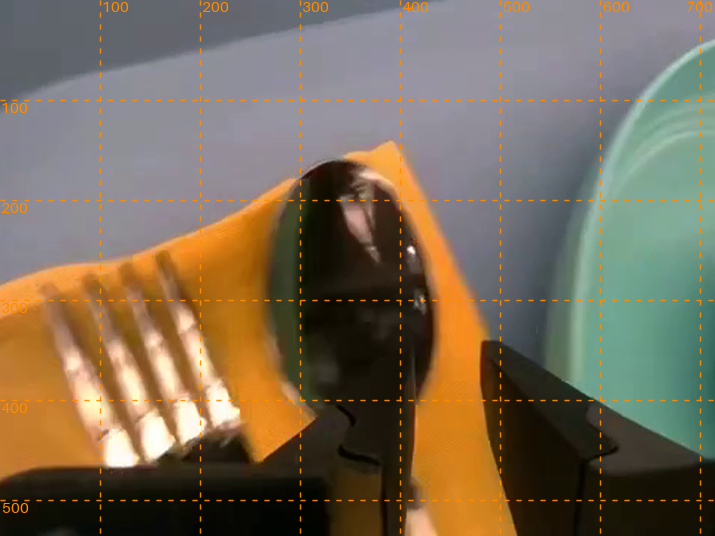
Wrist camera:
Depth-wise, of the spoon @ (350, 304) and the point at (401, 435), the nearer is the point at (401, 435).
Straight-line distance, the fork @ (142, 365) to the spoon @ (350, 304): 4cm.
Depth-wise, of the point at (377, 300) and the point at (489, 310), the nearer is the point at (377, 300).
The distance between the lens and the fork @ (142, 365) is 10cm.
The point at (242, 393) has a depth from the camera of 11cm.
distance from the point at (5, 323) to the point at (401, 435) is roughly 8cm
